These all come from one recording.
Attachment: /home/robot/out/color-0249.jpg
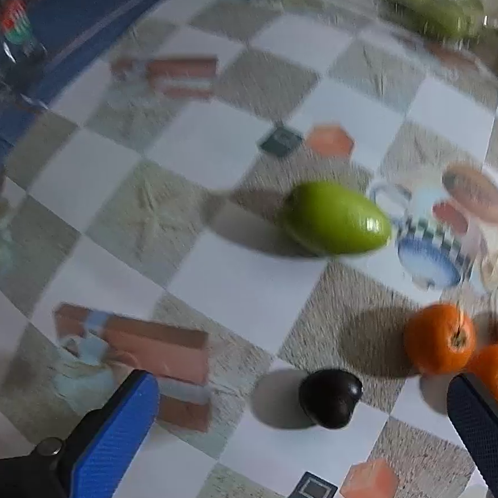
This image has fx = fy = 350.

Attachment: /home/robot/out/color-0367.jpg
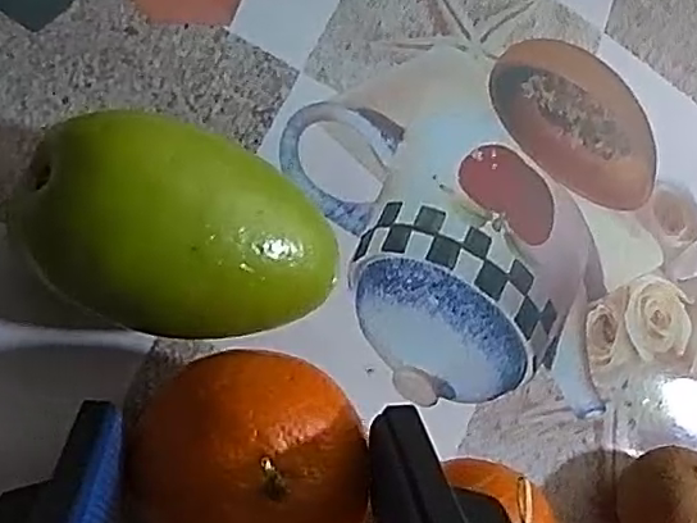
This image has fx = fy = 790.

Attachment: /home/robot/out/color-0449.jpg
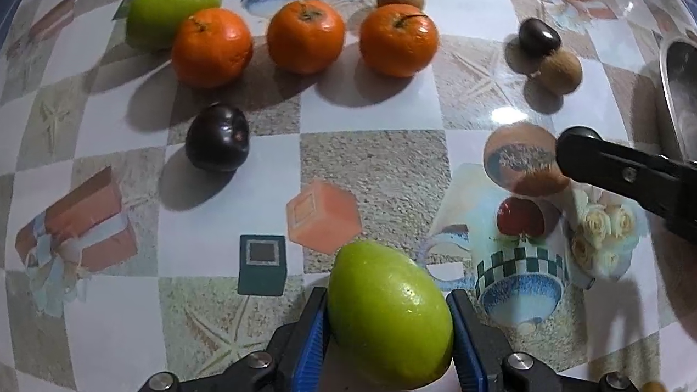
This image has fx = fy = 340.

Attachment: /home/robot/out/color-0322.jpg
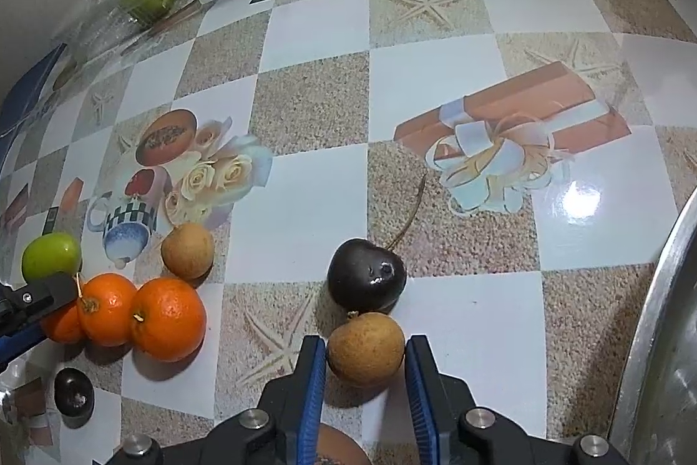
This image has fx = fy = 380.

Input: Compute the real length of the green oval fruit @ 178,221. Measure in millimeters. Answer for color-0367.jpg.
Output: Roughly 54 mm.
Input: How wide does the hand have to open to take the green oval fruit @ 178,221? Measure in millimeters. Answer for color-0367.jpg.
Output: It's about 35 mm across.
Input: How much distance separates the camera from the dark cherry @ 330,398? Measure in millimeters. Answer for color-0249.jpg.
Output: It's roughly 147 mm from the lens.
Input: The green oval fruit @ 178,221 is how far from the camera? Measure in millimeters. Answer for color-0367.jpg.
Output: The camera is 121 mm from the green oval fruit @ 178,221.
